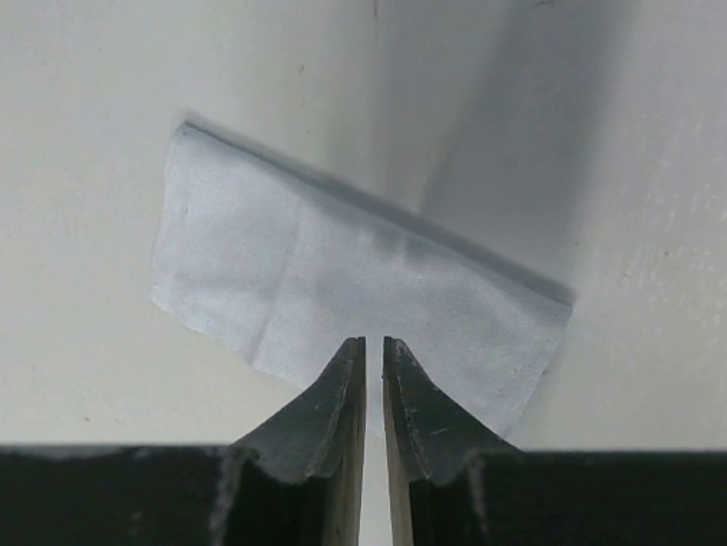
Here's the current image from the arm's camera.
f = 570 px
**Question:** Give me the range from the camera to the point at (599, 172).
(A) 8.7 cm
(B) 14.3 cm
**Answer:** B

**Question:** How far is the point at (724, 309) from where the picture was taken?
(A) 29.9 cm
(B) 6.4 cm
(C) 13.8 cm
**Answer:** C

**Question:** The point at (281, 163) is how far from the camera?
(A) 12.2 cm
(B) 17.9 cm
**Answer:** B

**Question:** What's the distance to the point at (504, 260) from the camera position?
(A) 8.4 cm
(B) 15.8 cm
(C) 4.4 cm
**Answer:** B

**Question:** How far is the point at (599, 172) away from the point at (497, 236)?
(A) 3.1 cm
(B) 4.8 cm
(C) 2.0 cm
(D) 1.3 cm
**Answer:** A

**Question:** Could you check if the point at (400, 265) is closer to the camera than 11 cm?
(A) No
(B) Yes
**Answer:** A

